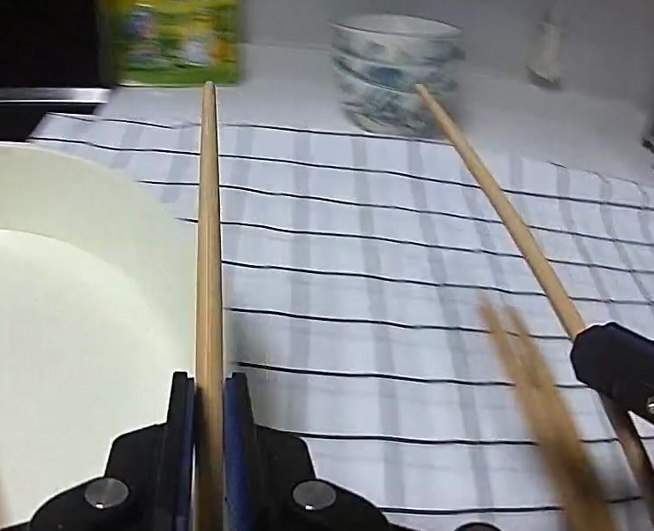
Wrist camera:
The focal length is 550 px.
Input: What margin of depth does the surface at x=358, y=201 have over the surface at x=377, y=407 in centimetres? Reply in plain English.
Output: Around 13.1 centimeters, I think.
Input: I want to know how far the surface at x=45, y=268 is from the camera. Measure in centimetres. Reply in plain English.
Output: Somewhere near 27.1 centimeters.
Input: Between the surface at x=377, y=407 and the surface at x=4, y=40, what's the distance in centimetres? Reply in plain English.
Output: 48.3 centimeters
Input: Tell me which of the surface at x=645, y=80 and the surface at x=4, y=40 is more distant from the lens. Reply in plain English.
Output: The surface at x=645, y=80 is deeper.
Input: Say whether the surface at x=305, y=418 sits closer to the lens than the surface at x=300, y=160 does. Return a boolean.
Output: True
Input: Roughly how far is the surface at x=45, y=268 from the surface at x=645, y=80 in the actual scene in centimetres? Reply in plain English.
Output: Looks like 70.0 centimeters.
